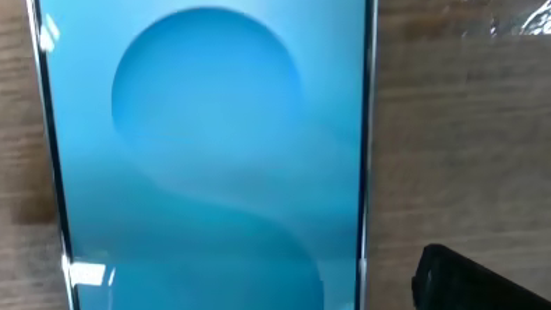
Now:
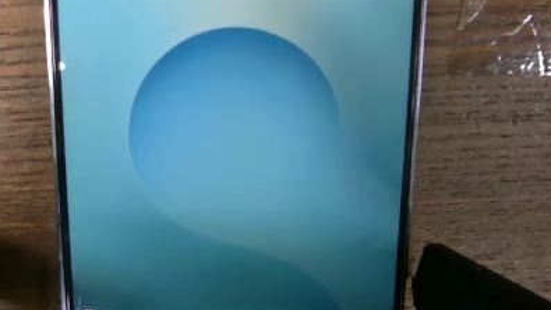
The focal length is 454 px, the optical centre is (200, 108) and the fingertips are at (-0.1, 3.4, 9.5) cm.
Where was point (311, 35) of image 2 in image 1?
[275, 9]
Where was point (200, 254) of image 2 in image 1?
[183, 212]
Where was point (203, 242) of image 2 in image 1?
[185, 201]
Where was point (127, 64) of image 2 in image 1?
[106, 44]
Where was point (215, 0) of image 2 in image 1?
out of view
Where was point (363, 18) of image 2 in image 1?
out of view
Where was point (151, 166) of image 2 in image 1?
[133, 137]
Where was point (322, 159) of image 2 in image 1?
[288, 123]
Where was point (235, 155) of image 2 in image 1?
[208, 123]
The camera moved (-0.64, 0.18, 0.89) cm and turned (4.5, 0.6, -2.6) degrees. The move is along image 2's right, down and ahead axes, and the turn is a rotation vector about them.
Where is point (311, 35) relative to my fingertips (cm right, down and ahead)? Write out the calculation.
Same point in image 1: (275, 9)
Lens distortion: small
Without the rotation = (275, 9) rotated by (-4.5, -0.6, 2.6) degrees = (273, 49)
Parallax in x = 273 − 311 = -38 px
Pixels from centre = 273 − 200 = 73 px
Depth = (focal length × move right − pixels from centre × move ahead) ÷ parallax = (454 × (-0.64) − 73 × 0.89) ÷ (-38) = (-290.56 − 64.97) ÷ (-38) = -355.53 ÷ (-38) = 9.4 cm
Right of the camera = (x − centre x) × depth ÷ focal length = (311 − 200) × 9.4 ÷ 454 = 2.3 cm
Down from the camera = (y − centre y) × depth ÷ focal length = (35 − 108) × 9.4 ÷ 454 = -1.5 cm
Offset = (right, down, depth) − fingertips = (2.3, -1.5, 9.4) − (-0.1, 3.4, 9.5) = (2.4, -4.9, -0.1) cm
Between the fingers? no
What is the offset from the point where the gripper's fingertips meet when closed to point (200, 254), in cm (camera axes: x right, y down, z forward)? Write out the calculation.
Same point in image 1: (183, 212)
Lens distortion: small
Without the rotation = (183, 212) rotated by (-4.5, -0.6, 2.6) degrees = (172, 249)
Parallax in x = 172 − 200 = -28 px
Pixels from centre = 172 − 200 = -28 px
Depth = (focal length × move right − pixels from centre × move ahead) ÷ parallax = (454 × (-0.64) − (-28) × 0.89) ÷ (-28) = (-290.56 − (-24.92)) ÷ (-28) = -265.64 ÷ (-28) = 9.5 cm
Right of the camera = (x − centre x) × depth ÷ focal length = (200 − 200) × 9.5 ÷ 454 = 0.0 cm
Down from the camera = (y − centre y) × depth ÷ focal length = (254 − 108) × 9.5 ÷ 454 = 3.1 cm
Offset = (right, down, depth) − fingertips = (0.0, 3.1, 9.5) − (-0.1, 3.4, 9.5) = (0.1, -0.3, 0.0) cm
Between the fingers? yes
